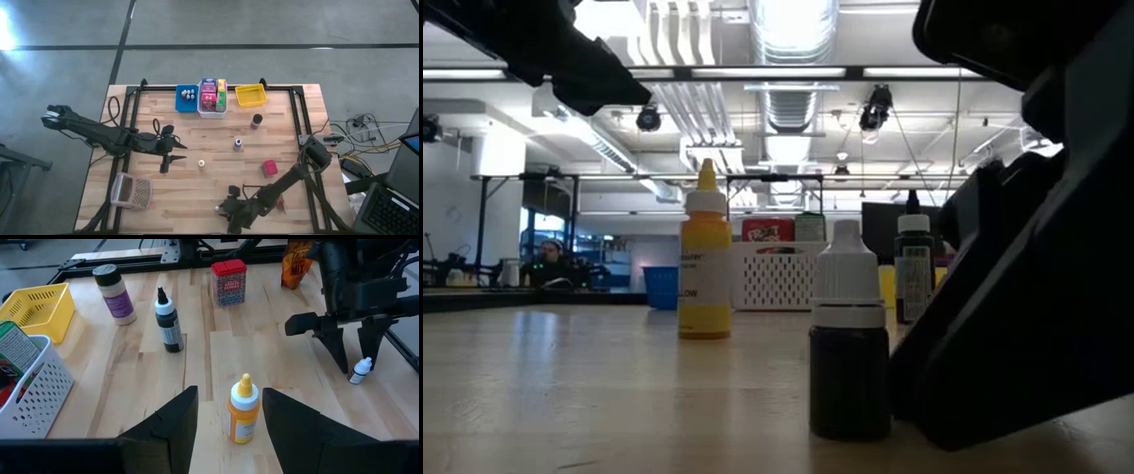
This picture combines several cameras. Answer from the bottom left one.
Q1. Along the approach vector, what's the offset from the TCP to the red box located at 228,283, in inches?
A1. about 14 inches

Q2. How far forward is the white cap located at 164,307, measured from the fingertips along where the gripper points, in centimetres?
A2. about 23 centimetres

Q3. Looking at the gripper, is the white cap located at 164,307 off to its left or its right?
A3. left

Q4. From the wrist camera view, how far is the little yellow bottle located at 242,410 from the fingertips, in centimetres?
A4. about 11 centimetres

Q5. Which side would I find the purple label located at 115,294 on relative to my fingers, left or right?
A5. left

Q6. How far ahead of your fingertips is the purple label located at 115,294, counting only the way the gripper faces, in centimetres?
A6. about 31 centimetres

